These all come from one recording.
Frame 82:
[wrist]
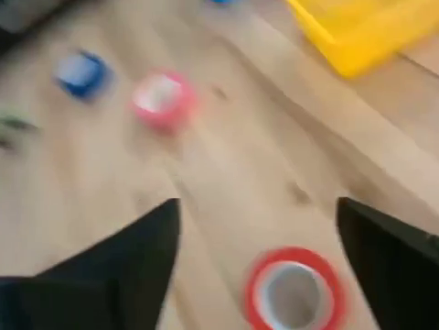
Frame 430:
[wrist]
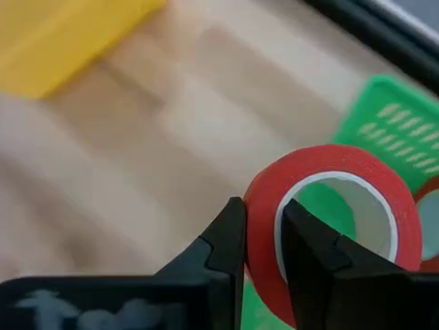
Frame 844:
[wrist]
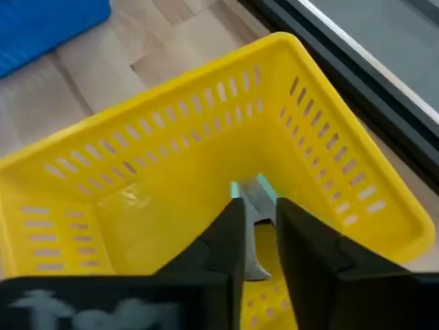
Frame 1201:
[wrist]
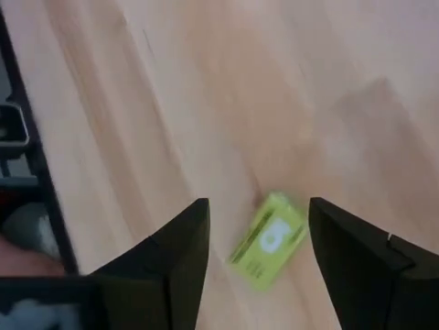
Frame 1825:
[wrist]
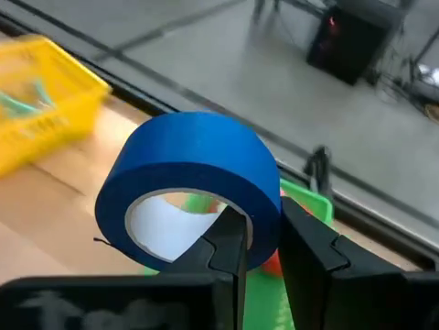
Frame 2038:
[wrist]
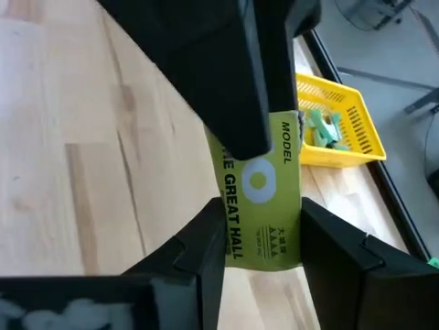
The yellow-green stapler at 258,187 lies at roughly 92 mm from the camera.
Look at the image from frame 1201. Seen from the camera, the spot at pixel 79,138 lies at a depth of 261 mm.
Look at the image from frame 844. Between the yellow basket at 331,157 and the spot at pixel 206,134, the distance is 72 mm.
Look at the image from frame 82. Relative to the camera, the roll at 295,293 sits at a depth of 199 mm.
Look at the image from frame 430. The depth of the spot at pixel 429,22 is 213 mm.
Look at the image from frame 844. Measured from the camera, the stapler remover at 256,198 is 148 mm away.
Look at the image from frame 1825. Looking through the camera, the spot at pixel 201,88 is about 2038 mm away.
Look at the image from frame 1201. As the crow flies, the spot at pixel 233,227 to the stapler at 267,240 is 30 mm.
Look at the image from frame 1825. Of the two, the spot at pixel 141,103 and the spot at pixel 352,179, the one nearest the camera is the spot at pixel 141,103.
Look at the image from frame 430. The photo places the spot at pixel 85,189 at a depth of 209 mm.
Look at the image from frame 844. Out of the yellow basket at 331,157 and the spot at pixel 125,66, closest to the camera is the yellow basket at 331,157.
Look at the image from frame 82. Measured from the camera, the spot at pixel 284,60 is 293 mm away.
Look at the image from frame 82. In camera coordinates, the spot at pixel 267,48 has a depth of 310 mm.
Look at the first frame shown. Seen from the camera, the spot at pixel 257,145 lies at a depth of 263 mm.
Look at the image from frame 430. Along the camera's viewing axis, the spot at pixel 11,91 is 191 mm out.
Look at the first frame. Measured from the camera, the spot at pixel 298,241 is 213 mm away.
